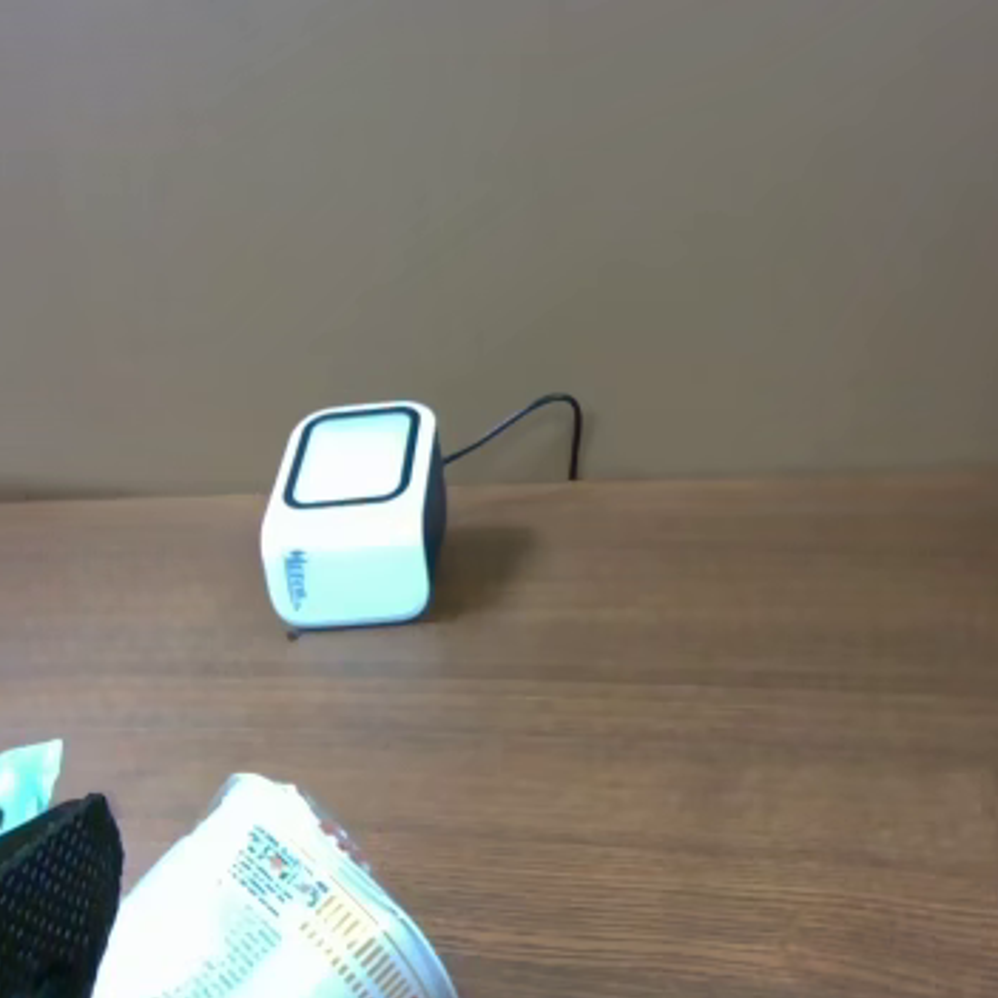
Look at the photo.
Would you be wrong to say the noodle cup is in neither the centre nor the right of the picture?

no

Say the noodle cup is blown rightward. Does it drift toward the middle or the edge of the image?

the middle

A list sorted from nearest to farthest from the camera puts the scanner before the noodle cup. Is that order correct or wrong?

wrong

Trimming the image from the bottom edge upward, which of the scanner or the noodle cup stays visible longer?

the scanner

Were the scanner moved across to the gripper's other side, would it appear right of the gripper in the image?

yes

If I tell the robot to shift its gripper rightward in the camera frame, will that help it reach the scanner?

no

